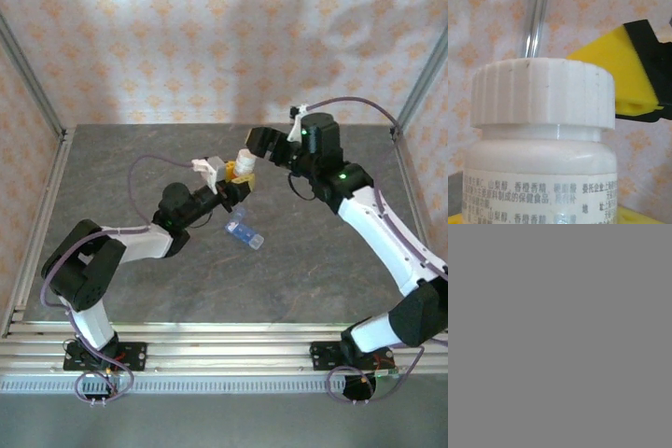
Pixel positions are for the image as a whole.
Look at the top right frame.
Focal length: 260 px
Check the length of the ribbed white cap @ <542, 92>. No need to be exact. Best guess, 39 millimeters.
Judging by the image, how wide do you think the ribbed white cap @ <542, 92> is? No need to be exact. My estimate is 16 millimeters.
